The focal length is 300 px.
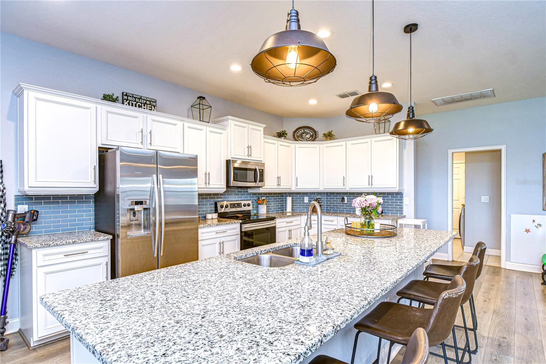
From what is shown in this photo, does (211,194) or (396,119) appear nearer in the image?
(211,194)

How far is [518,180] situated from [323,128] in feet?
11.0

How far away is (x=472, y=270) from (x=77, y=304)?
2113 millimetres

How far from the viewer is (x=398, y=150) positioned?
4.84 m

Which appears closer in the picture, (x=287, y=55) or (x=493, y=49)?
(x=287, y=55)

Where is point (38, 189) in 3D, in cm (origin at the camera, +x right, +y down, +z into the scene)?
(-207, 6, 265)

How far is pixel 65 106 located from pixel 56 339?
81.8 inches

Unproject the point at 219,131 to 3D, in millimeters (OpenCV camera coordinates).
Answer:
(-741, -708, 4188)

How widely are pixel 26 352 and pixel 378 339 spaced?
2.80m

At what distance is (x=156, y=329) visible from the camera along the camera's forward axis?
981mm

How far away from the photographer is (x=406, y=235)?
2926 mm

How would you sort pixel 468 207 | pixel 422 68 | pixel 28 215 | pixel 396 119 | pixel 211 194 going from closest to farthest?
pixel 28 215
pixel 422 68
pixel 211 194
pixel 396 119
pixel 468 207

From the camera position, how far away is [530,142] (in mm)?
4723

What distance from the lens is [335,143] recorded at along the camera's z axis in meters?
5.52

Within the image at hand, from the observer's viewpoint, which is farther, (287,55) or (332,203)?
(332,203)

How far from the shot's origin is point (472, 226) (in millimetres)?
6254

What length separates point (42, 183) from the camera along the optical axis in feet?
8.73

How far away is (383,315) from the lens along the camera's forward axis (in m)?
1.67

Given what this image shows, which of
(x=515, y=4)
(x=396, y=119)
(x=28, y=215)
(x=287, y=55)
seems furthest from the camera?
(x=396, y=119)

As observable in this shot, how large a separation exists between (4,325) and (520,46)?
5454 millimetres

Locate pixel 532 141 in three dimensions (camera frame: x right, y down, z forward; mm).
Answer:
(4080, -630, 4707)

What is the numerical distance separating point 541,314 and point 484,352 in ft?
4.26

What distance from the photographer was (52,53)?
3018 mm
